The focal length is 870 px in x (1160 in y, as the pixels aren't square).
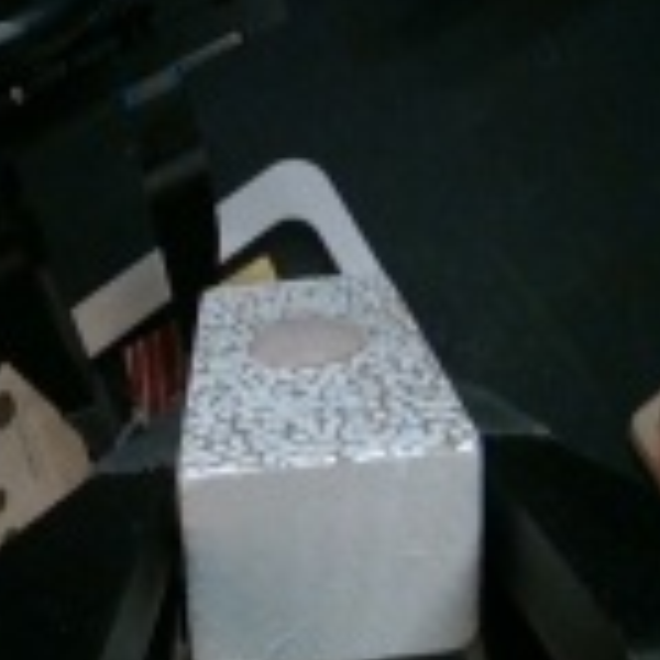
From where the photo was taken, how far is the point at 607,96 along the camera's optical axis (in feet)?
1.415

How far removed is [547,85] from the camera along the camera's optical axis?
436 mm

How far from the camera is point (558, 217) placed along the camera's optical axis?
40.4cm

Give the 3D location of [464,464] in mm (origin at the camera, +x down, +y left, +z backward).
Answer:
(12, -16, -104)

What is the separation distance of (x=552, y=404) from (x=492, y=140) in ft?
0.362

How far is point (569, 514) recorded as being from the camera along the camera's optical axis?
0.097 meters

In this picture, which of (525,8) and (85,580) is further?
(525,8)

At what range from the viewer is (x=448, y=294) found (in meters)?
0.391

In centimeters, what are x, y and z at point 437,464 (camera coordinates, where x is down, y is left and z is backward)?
(1.2, -1.3, -10.3)

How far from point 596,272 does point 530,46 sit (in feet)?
0.352

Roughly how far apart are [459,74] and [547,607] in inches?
14.71

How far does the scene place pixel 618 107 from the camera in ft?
1.407

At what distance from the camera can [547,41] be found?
44.8cm

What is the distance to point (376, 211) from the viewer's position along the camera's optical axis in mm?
413

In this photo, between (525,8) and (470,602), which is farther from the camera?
(525,8)

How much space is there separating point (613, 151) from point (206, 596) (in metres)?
0.358

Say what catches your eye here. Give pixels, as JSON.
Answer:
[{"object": "white block", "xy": [327, 437]}]
